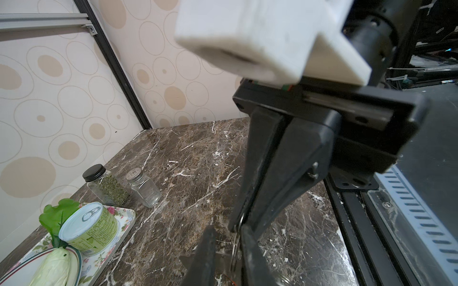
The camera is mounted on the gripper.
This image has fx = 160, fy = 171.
Suppose a robot must pull the floral tray at (94, 263), not push it, so it lines up with the image centre. Which side of the floral tray at (94, 263) should the gripper hold, left or right?
1) left
2) right
Answer: 2)
Would shifting the gripper to the right, as the camera sees it, shrink its sideways misalignment with the dark-lidded jar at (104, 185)?
1) yes
2) no
Answer: 2)
